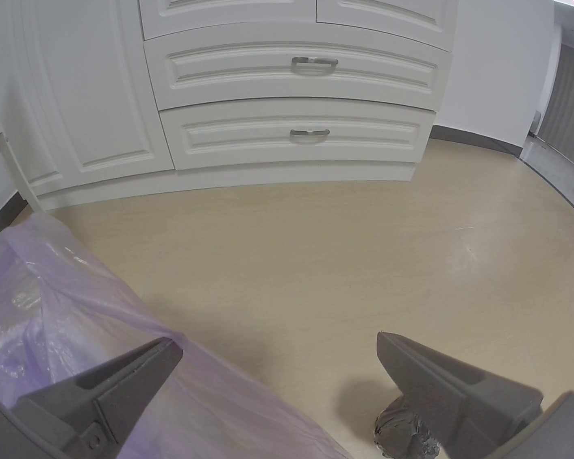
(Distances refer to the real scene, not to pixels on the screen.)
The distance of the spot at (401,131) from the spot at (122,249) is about 85 cm.
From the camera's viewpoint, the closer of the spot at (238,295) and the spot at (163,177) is the spot at (238,295).
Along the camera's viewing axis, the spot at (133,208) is 58 cm out.
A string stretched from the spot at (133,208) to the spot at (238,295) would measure 49 cm.
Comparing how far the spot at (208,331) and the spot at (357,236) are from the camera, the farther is the spot at (357,236).
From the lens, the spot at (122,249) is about 45 cm away.
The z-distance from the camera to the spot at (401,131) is 56 cm.
